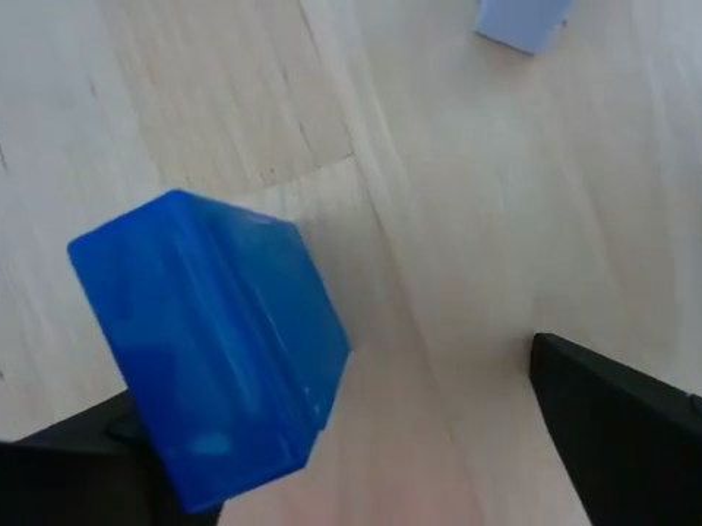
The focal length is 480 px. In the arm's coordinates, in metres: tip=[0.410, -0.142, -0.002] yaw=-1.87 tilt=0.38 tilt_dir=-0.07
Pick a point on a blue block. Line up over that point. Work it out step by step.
Blue block: at (214, 348)
Where the gripper would land: (394, 350)
Offset right in the image ≈ -0.022 m
Offset up in the image ≈ 0.008 m
Image right, in the arm's axes = (cos(yaw), sin(yaw)) = (cos(-1.87), sin(-1.87)) = (-0.295, -0.956)
Image up, in the arm's axes = (-sin(yaw), cos(yaw)) = (0.956, -0.295)
Move = offset right × image right + offset up × image up = -0.022 × (-0.295, -0.956) + 0.008 × (0.956, -0.295) = (0.014, 0.019) m
Goal = tip + move = (0.410, -0.142) + (0.014, 0.019) = (0.424, -0.123) m
Distance to move = √(0.014² + 0.019²) = 0.024 m
Already lined up (within 0.02 m)? 0.024 ≥ 0.02, so no
